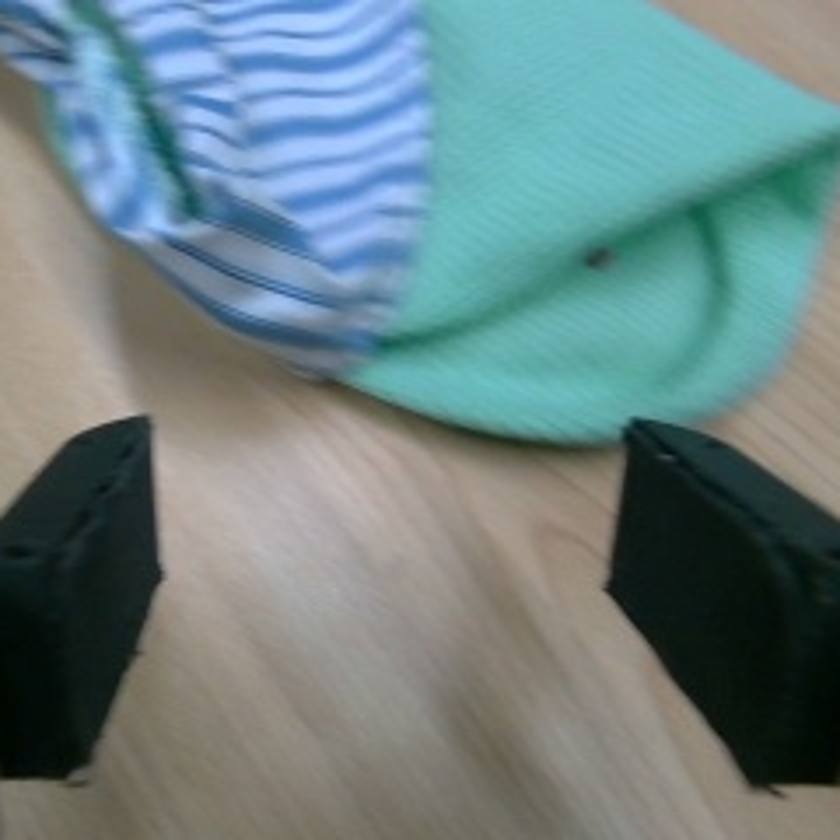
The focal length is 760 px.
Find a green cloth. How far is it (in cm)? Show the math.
Pixel: (638, 166)
Edges: (433, 189), (813, 268)
Span in pixels = √((813 − 433)² + (268 − 189)²) = 388 px
Real span ≈ 8.3 cm
Distance from the camera = focal length × real span / span in pixels = 760 × 8.3 / 388 = 16.3 cm
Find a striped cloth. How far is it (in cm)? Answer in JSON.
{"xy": [236, 106], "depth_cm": 13.7}
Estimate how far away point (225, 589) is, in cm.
12.6
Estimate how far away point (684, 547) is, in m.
0.083
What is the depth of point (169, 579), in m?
0.126
